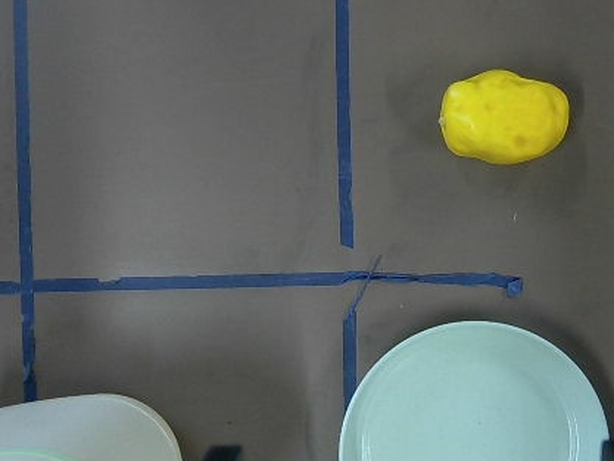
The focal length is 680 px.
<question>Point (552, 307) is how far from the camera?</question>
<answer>Seen from the camera, point (552, 307) lies at a depth of 51.3 centimeters.</answer>
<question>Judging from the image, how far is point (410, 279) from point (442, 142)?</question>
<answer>The Euclidean distance from point (410, 279) to point (442, 142) measures 10.8 centimeters.</answer>
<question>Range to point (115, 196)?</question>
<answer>From the viewpoint of this photo, point (115, 196) is 53.9 centimeters away.</answer>
